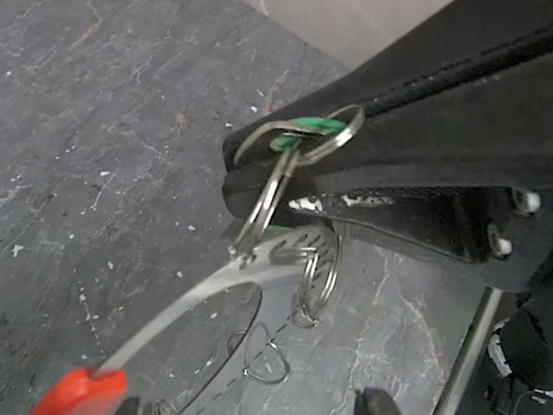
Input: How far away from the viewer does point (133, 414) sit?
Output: 0.093 m
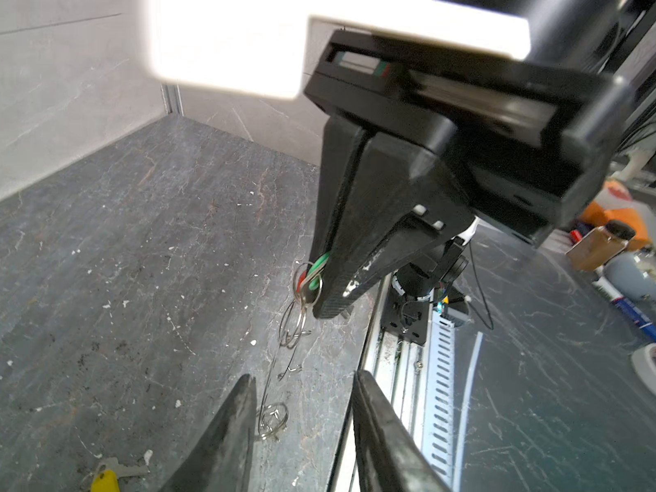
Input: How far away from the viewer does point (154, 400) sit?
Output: 0.330 m
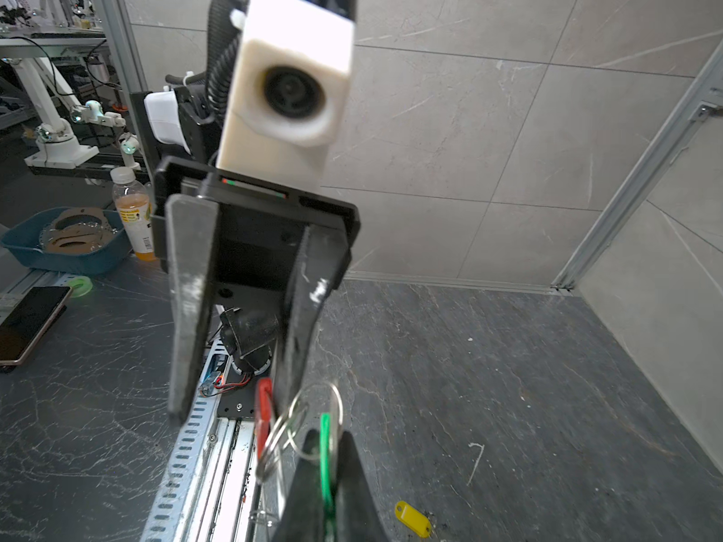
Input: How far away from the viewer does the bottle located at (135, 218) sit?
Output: 0.609 m
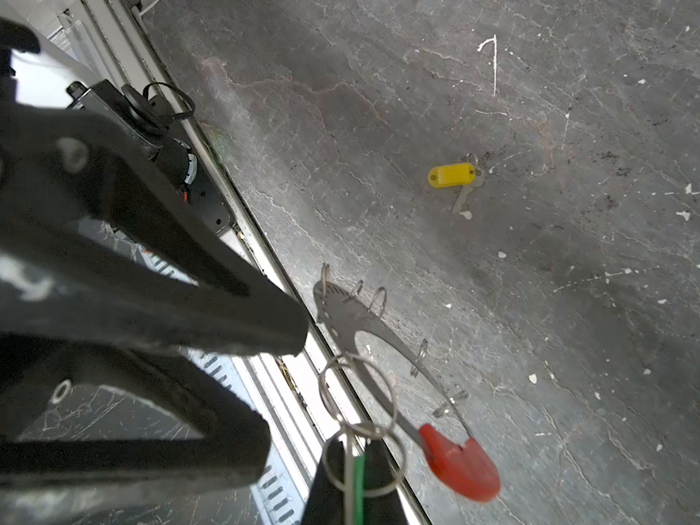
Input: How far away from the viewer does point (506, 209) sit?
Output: 0.370 m
